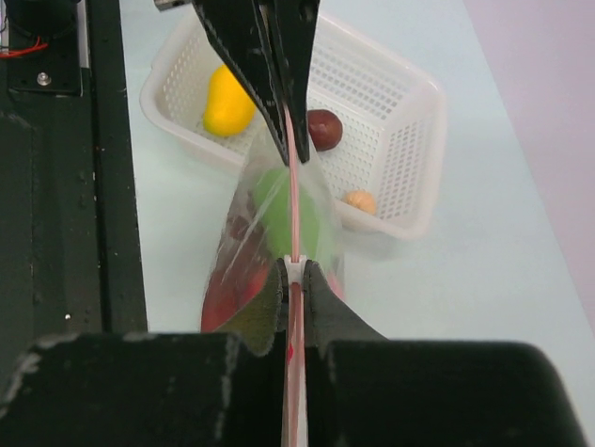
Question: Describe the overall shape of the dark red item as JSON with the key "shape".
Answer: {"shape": "round"}

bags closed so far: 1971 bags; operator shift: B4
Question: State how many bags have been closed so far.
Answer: 1971 bags

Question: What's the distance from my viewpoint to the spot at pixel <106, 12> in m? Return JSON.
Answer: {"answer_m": 0.490}

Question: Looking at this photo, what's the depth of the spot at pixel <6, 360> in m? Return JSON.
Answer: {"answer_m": 0.339}

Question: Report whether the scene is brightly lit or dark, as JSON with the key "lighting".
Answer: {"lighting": "brightly lit"}

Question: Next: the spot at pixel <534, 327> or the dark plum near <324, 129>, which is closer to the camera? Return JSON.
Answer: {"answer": "dark plum near <324, 129>"}

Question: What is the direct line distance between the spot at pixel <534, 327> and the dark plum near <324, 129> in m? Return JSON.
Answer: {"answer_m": 0.448}

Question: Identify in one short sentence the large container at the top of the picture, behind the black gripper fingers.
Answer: It is a white plastic basket with small holes in its sides.

